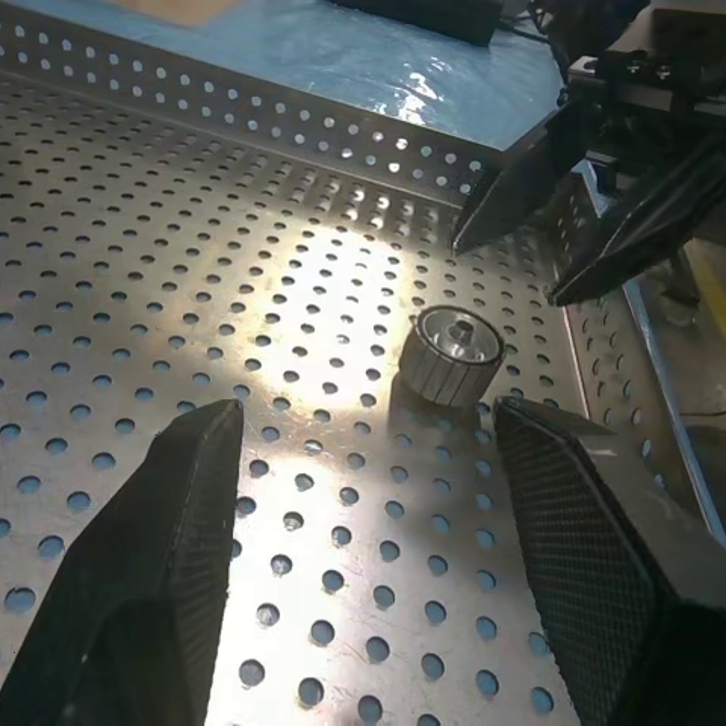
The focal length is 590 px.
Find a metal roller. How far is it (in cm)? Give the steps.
Pixel: (451, 356)
Edges: (430, 399), (473, 313)
Size in the image = sqrt((473 - 430)^2 + (399 - 313)^2) = 96 px
True size ≈ 3.8 cm
Distance = focal length * true size / size in the image = 590 * 3.8 / 96 = 23.4 cm
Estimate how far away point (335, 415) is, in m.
0.216
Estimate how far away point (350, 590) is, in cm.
16.6
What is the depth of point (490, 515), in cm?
19.4
